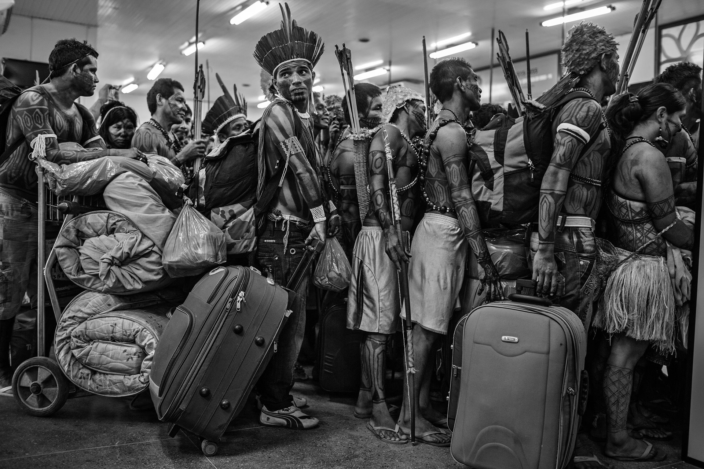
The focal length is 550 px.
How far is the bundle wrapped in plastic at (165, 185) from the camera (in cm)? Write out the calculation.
Edge pixels: (146, 154), (182, 204)
True span ≈ 32.1 cm
Span in pixels = √((182 − 146)² + (204 − 154)²) = 62 px
Distance from the camera = focal length × true span ÷ span in pixels = 550 × 32.1 ÷ 62 = 284.8 cm
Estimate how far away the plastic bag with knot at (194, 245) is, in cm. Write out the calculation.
Edge pixels: (187, 203), (187, 276)
True span ≈ 32.9 cm
Span in pixels = 276 − 203 = 73 px
Distance from the camera = focal length × true span ÷ span in pixels = 550 × 32.9 ÷ 73 = 247.9 cm
